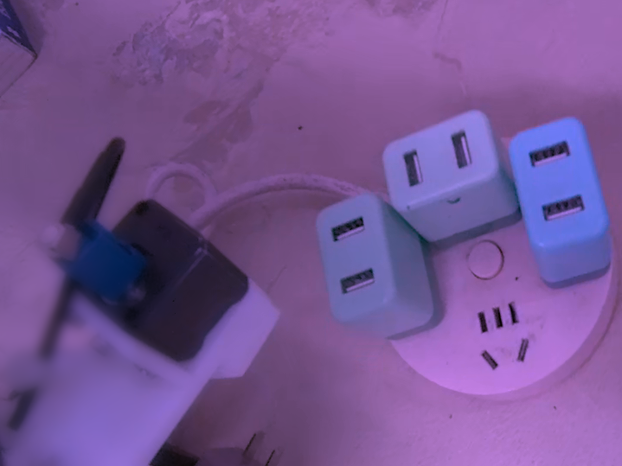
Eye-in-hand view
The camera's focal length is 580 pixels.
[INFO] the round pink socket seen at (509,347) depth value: 209 mm
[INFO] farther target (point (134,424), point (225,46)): point (225,46)
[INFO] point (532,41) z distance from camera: 275 mm
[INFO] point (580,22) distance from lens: 264 mm
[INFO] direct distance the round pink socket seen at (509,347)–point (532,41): 147 mm
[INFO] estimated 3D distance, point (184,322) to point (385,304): 59 mm
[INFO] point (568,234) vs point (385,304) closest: point (568,234)
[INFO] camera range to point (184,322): 179 mm
